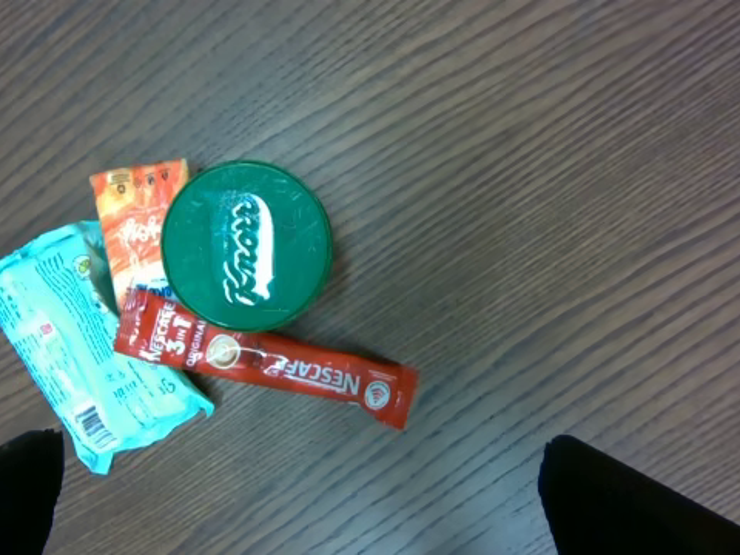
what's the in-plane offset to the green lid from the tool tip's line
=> left by 2.3 centimetres, up by 0.5 centimetres
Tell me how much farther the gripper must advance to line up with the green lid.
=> 10.8 centimetres
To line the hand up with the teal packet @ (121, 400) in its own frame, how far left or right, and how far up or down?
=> left by 9.6 centimetres, down by 9.6 centimetres
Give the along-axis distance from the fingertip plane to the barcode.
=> 13.3 centimetres
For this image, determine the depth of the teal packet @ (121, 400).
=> 26.0 centimetres
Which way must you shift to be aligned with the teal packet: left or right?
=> left
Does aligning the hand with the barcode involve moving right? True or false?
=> false
